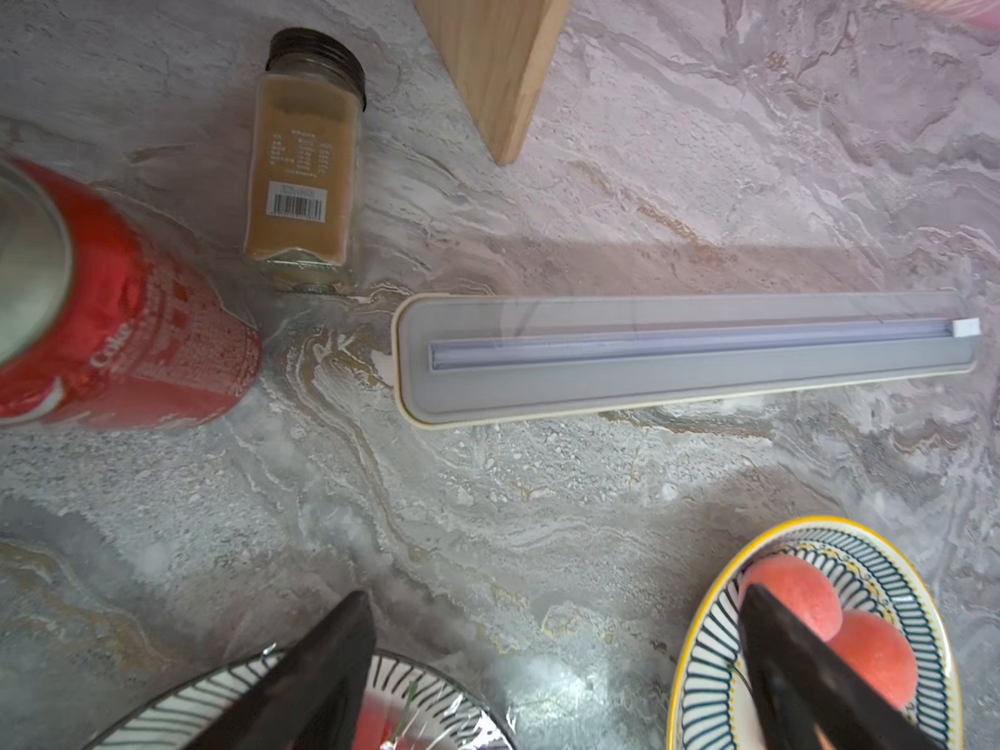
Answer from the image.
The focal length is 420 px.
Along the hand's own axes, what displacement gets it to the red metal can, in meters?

Left: 0.115 m, then up: 0.047 m, then forward: 0.035 m

